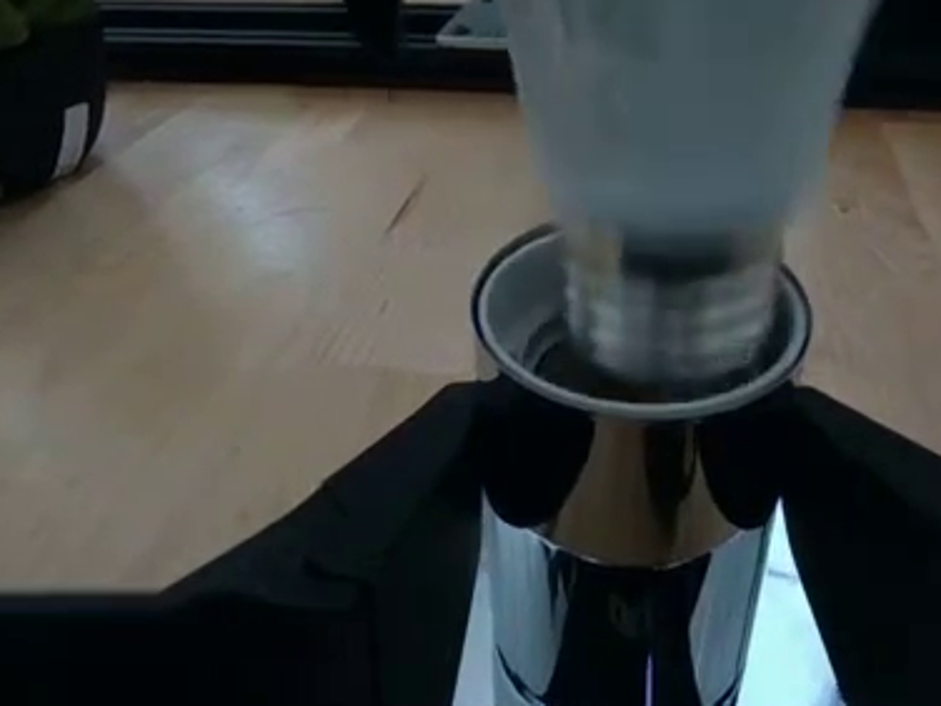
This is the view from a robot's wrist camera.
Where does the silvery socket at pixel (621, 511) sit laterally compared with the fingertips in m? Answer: 0.003 left
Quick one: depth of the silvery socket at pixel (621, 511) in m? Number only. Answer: 0.086
